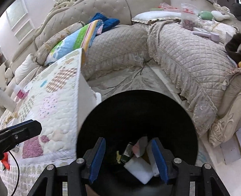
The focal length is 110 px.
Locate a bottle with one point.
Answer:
(5, 99)

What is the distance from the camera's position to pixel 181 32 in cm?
57.3

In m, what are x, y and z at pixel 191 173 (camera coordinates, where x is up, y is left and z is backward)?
(-0.056, -0.056, -0.053)

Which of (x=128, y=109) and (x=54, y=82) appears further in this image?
(x=54, y=82)

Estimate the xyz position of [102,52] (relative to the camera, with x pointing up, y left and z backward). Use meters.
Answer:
(0.432, 0.173, -0.932)

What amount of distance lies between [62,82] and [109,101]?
181 mm

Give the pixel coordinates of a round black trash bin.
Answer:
(138, 111)

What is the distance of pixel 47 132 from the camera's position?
0.178 m

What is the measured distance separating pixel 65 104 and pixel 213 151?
76.6 centimetres

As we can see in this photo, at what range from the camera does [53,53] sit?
832 millimetres

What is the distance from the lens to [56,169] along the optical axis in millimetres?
61

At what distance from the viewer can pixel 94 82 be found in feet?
3.486

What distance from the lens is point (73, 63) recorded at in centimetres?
35.8

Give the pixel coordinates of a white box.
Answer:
(139, 170)

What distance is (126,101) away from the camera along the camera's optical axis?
21.3 cm

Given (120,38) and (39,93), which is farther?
(120,38)

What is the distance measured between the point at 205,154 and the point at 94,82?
1.112m

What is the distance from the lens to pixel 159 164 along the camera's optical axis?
0.242ft

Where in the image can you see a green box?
[127,154]

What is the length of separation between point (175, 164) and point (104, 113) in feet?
0.549

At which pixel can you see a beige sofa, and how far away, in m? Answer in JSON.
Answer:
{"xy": [186, 56], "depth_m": 0.494}

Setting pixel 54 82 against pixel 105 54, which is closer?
pixel 54 82
